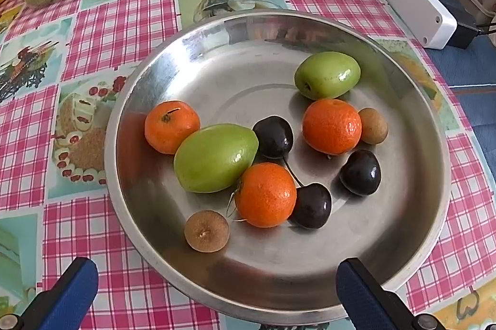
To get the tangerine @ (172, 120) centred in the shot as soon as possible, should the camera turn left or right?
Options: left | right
left
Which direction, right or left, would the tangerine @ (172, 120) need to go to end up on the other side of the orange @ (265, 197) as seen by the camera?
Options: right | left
right
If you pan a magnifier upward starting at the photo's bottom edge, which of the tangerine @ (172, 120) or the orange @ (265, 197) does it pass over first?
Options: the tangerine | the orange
the orange
